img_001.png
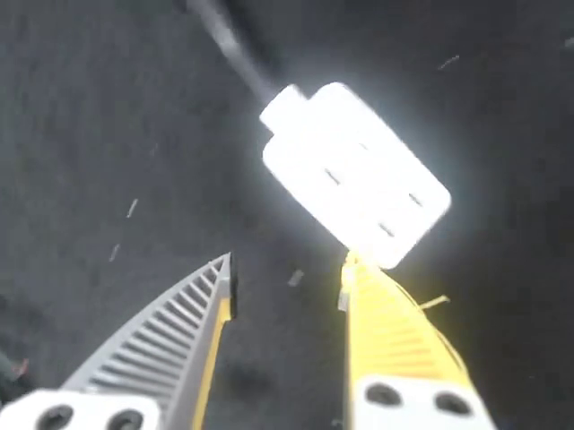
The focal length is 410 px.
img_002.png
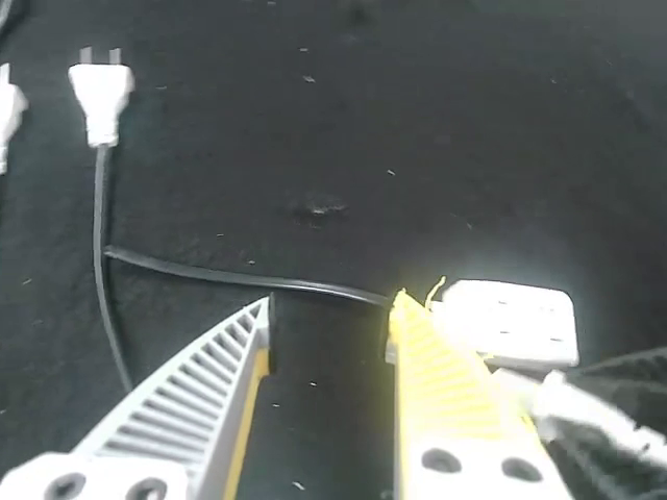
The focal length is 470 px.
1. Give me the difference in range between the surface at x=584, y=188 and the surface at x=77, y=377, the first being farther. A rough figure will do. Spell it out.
eight centimetres
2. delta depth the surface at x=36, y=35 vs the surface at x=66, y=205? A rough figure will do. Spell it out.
four centimetres
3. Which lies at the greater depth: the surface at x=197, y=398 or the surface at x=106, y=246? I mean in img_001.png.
the surface at x=106, y=246
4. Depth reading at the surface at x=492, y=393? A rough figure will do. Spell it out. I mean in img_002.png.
nine centimetres
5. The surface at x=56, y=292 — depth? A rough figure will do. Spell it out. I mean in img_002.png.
eighteen centimetres
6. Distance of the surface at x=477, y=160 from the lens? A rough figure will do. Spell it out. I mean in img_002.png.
twenty-five centimetres
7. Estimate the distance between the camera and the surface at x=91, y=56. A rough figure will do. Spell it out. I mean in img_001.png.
thirteen centimetres
